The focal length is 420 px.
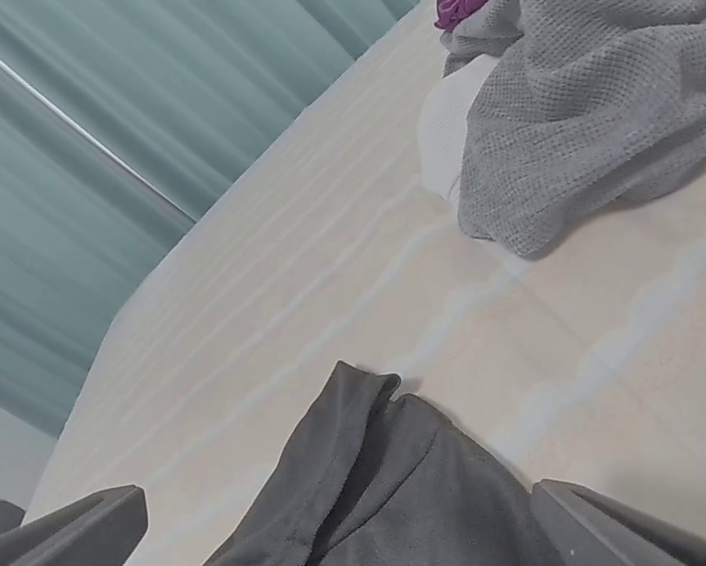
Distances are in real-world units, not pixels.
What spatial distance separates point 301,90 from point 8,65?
1017 millimetres

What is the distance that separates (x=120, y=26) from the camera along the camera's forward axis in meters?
1.088

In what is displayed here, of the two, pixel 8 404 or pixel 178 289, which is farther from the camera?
pixel 8 404

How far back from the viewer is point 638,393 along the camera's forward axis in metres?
0.131

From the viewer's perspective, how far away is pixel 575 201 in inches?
7.12

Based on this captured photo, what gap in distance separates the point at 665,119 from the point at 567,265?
7.7 centimetres

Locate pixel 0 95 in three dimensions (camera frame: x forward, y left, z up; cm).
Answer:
(109.9, 120.4, 64.9)

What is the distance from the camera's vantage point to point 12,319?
156.3cm

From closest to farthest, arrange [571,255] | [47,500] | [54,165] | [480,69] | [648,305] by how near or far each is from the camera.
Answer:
[648,305], [571,255], [480,69], [47,500], [54,165]

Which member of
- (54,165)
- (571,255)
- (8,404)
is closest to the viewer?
(571,255)

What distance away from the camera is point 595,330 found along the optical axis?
0.520 ft

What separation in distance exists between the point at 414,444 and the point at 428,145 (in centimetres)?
20.5

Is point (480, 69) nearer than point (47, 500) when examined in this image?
Yes

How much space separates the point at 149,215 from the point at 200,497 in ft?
4.517

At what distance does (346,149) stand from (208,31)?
961mm

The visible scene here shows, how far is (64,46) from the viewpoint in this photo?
1076mm

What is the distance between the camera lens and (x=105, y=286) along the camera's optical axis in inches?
61.25

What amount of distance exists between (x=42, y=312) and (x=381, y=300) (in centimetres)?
188.7

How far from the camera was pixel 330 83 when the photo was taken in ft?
4.264

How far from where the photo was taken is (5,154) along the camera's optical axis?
1.206 meters

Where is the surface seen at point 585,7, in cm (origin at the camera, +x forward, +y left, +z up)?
(16.2, -10.9, 12.6)

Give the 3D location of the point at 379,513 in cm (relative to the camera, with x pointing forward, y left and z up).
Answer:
(16.7, -1.2, -9.7)

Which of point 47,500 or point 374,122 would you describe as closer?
point 374,122
